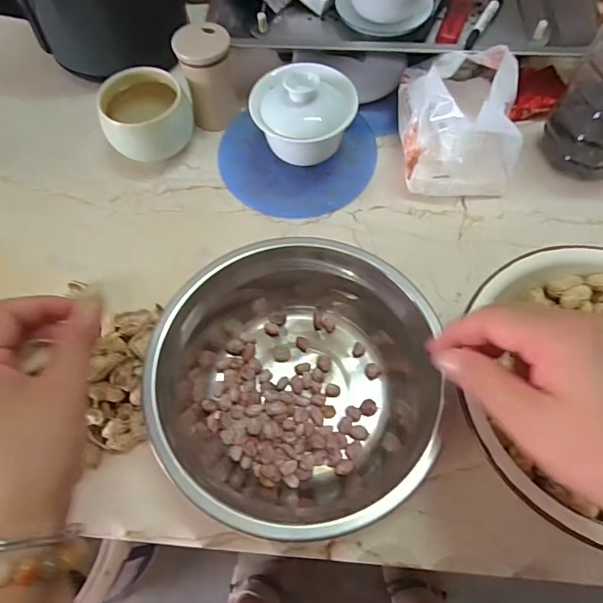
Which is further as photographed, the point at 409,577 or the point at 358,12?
the point at 409,577

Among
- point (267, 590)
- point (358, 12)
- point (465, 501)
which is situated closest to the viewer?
point (465, 501)

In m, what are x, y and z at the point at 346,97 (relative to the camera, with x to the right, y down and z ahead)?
(0.040, -0.180, 0.400)

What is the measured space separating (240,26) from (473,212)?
31.2 cm

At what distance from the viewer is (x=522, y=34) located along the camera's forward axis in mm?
484

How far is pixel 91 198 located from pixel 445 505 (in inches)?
15.93

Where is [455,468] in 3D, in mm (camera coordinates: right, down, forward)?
(111, 121, 328)

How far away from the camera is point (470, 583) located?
25.80 inches

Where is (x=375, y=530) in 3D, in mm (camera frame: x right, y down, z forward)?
(49, 152, 301)

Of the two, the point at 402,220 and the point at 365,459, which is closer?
the point at 365,459

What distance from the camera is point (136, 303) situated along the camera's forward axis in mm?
375

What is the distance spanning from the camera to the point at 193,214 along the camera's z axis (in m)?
0.423

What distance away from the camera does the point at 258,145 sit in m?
0.453

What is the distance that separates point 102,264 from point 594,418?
1.236ft

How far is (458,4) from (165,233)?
14.95 inches

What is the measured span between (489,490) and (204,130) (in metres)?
0.416

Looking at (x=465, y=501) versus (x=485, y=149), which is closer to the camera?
(x=465, y=501)

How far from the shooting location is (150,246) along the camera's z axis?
40.8cm

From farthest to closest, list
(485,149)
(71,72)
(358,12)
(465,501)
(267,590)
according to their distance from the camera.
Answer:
1. (267,590)
2. (71,72)
3. (358,12)
4. (485,149)
5. (465,501)

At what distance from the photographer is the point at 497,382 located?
8.30 inches

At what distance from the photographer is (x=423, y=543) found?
0.301m

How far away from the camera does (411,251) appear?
1.319 feet

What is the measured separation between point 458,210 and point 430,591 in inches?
21.49
